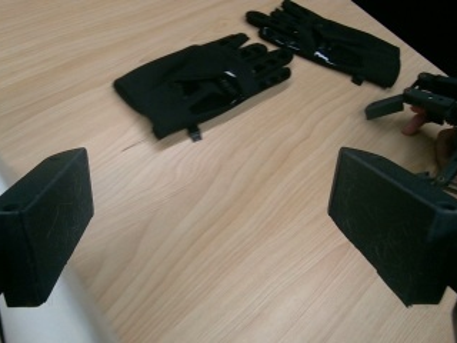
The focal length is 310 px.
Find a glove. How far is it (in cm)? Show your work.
Position in the image: (196, 82)
Edges: (189, 46), (225, 111)
Span in the image = √((225 − 189)² + (111 − 46)²) = 74 px
True span ≈ 8.6 cm
Distance = focal length × true span ÷ span in the image = 310 × 8.6 ÷ 74 = 36.0 cm
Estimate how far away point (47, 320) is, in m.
0.23
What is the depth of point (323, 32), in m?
0.42
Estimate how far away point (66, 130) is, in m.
0.31
